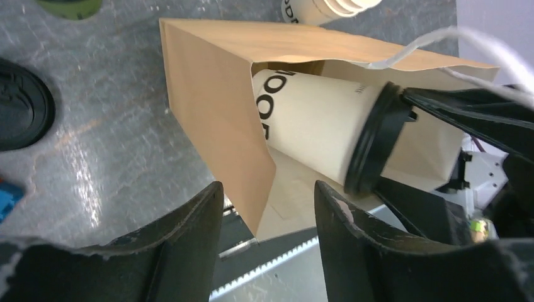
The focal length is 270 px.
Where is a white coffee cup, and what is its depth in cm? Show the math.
Position in the image: (314, 107)
Edge pixels: (288, 155), (320, 77)
Size in the image = √((320 − 288)² + (155 − 77)²) = 84 px
Real size ≈ 6.6 cm
Distance from the camera = focal length × real size ÷ size in the image = 270 × 6.6 ÷ 84 = 21.2 cm
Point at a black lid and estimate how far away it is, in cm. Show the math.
Position in the image: (26, 100)
Edge pixels: (27, 70), (27, 145)
Size in the image = 145 − 70 = 75 px
Real size ≈ 7.6 cm
Distance from the camera = focal length × real size ÷ size in the image = 270 × 7.6 ÷ 75 = 27.4 cm
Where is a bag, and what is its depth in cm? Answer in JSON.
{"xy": [223, 130], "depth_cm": 17.9}
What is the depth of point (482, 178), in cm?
44.9
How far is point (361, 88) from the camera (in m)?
0.191
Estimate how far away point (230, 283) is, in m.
0.432
